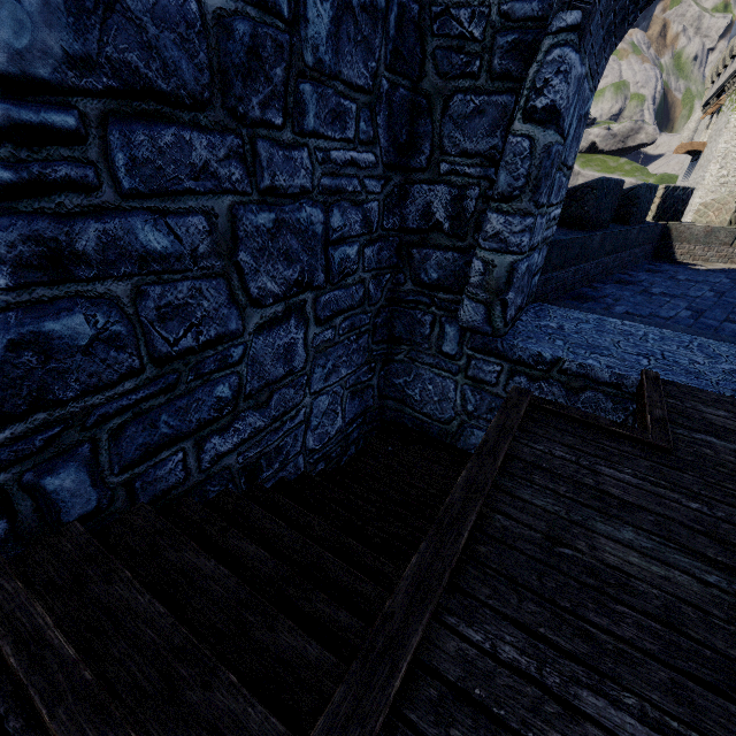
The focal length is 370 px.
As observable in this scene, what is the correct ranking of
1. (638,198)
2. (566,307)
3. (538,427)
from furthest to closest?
1. (638,198)
2. (566,307)
3. (538,427)

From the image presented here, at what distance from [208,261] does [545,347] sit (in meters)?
3.77

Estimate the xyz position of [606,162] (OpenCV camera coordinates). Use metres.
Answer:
(40.37, -34.72, 62.25)

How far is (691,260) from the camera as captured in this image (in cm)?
1131

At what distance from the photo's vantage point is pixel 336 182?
348 centimetres

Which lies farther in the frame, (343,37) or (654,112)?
(654,112)

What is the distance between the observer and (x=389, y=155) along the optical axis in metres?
4.06

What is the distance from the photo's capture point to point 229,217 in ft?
8.63

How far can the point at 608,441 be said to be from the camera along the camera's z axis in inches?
111

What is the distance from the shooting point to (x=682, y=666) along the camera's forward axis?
4.95 feet

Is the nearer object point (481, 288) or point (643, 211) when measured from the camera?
point (481, 288)

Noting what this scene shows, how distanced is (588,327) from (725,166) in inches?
1362

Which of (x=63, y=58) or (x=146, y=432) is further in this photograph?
(x=146, y=432)

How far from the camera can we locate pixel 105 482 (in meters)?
2.45

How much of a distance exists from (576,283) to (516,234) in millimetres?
4118

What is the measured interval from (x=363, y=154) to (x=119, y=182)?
2433 millimetres

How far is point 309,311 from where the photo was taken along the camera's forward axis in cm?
373

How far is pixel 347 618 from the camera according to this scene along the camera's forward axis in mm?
2135

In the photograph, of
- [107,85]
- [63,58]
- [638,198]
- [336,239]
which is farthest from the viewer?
[638,198]

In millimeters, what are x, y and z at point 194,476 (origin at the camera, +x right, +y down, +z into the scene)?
(-1460, 917, 3104)

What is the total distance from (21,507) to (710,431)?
4.89m

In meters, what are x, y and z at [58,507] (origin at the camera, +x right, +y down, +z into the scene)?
(-1.89, 0.85, 2.24)

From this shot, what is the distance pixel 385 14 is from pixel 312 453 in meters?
4.58
